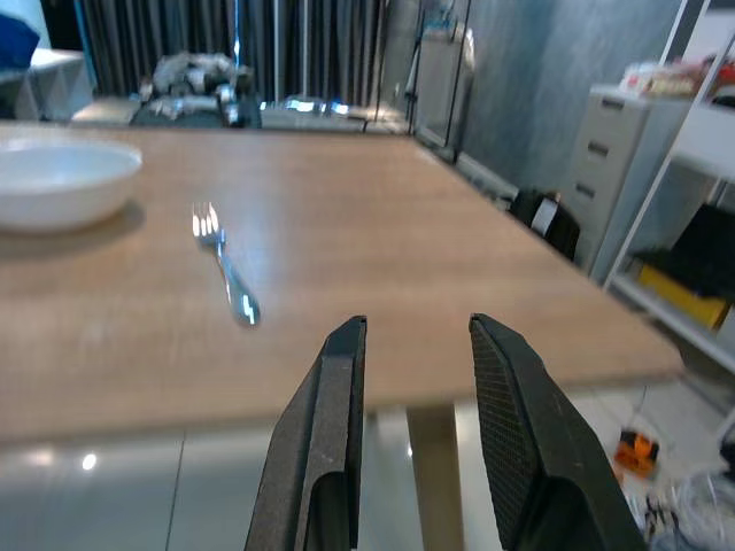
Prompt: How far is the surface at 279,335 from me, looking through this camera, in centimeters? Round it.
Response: 29 centimeters

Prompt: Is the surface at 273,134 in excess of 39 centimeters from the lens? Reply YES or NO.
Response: YES

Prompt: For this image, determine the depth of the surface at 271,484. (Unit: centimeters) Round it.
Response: 7 centimeters

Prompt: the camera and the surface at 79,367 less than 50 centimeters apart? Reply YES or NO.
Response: YES

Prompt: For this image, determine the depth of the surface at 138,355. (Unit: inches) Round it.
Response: 10 inches

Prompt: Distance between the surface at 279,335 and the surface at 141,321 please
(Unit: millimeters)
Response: 87 millimeters

